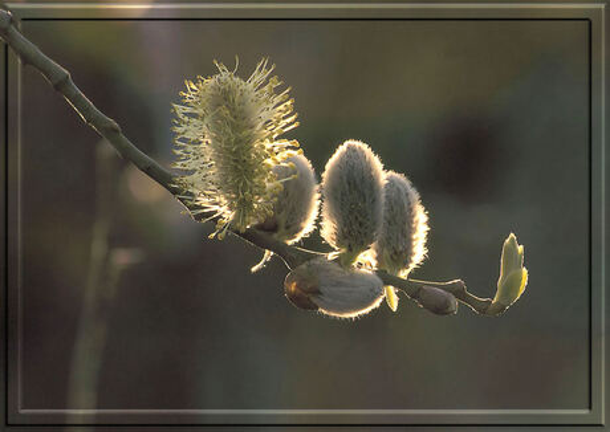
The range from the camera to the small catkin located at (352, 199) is seventeen centimetres.
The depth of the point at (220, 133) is eighteen centimetres.
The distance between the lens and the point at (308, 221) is eighteen centimetres.
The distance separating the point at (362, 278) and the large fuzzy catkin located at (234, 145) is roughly four centimetres.
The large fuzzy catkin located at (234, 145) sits eighteen centimetres from the camera.
